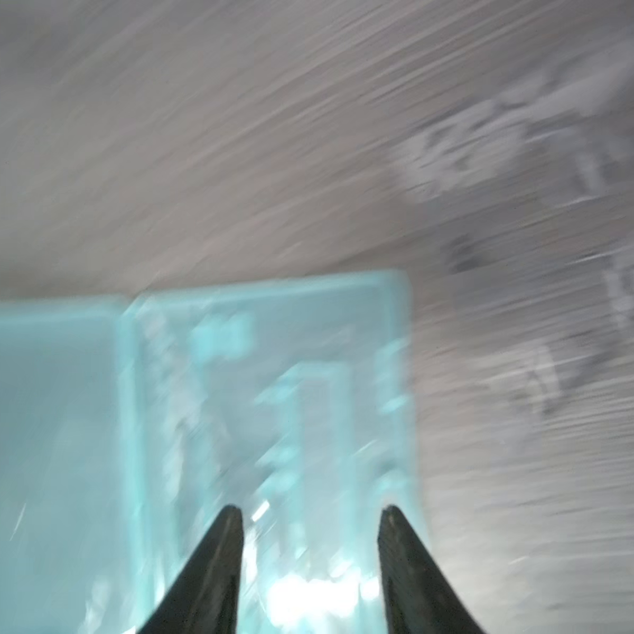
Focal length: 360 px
**Question:** Current distance from fingertips to the light-blue plastic ruler-set tray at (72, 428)? A rough figure will do.
**Answer:** From the end effector fingertips to the light-blue plastic ruler-set tray it is 22 centimeters.

